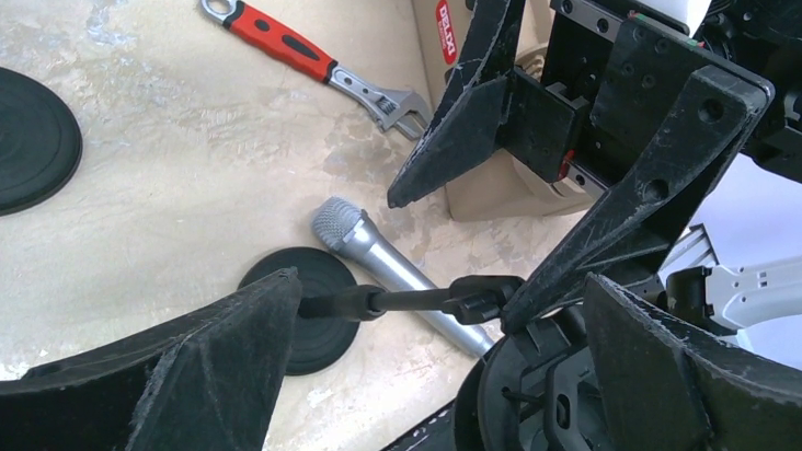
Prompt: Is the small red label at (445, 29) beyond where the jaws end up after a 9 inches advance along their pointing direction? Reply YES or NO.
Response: YES

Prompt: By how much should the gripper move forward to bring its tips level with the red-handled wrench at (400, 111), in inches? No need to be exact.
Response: It's 14 inches.

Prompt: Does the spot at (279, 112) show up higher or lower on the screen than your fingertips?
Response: The spot at (279, 112) is higher in the image.

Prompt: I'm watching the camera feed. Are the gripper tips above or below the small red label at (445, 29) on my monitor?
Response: In the picture, the gripper tips are below the small red label at (445, 29).

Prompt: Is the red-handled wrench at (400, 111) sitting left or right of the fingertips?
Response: Left, that's it.

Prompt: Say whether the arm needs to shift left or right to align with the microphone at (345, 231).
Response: Pretty sure it's left.

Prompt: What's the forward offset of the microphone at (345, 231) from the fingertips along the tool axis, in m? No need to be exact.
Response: Around 0.18 meters to go.

